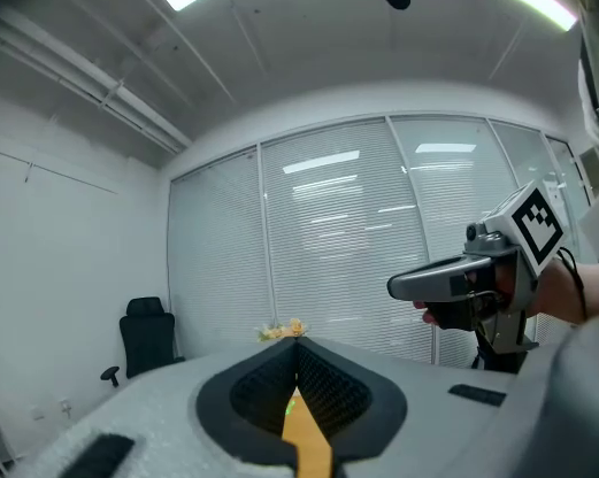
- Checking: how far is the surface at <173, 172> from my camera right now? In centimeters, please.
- 170.8 cm
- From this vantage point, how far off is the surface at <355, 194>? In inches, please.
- 47.8 in
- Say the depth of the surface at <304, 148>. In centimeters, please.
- 137.1 cm
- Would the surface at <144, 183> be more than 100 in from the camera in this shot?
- no
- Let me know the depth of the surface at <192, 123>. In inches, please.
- 71.1 in
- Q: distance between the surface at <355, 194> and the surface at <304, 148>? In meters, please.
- 0.586 m
